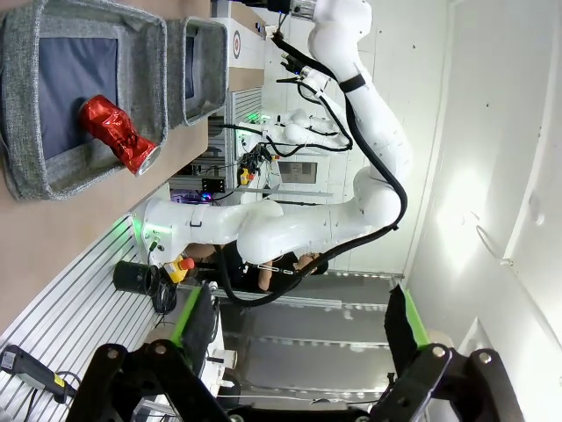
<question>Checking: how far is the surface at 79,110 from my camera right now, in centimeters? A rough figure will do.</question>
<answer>approximately 35 centimeters</answer>
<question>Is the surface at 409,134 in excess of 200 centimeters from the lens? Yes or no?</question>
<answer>yes</answer>
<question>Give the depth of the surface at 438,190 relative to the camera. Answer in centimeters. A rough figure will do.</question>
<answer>approximately 348 centimeters</answer>
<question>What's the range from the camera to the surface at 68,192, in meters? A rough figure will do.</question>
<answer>approximately 0.29 meters</answer>
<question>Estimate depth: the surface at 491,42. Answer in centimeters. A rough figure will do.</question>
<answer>approximately 217 centimeters</answer>
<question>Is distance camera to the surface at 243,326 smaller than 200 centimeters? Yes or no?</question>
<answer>no</answer>
